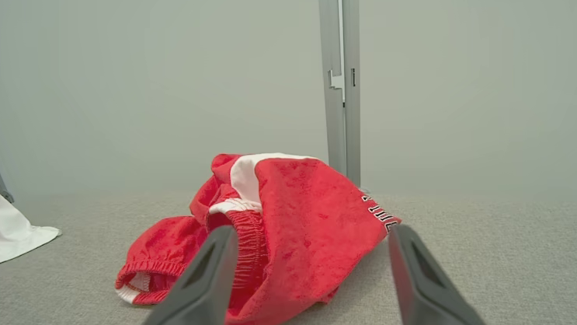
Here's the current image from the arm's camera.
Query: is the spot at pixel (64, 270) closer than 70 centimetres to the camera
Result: yes
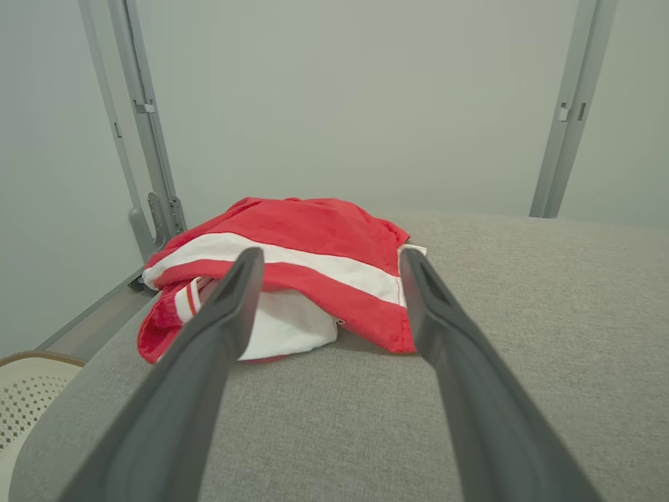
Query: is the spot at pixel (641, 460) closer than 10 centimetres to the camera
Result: no
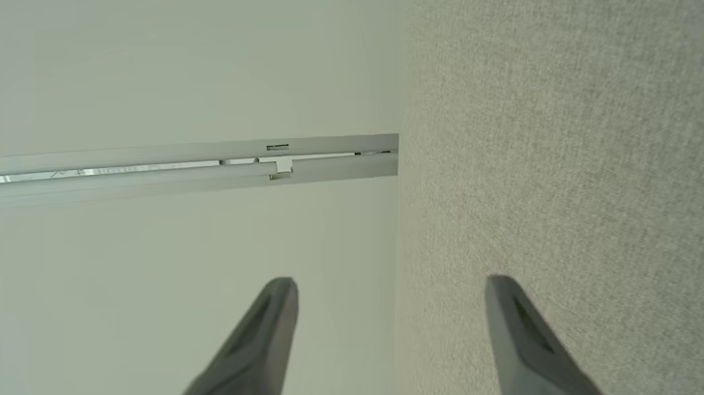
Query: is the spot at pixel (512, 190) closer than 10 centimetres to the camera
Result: no
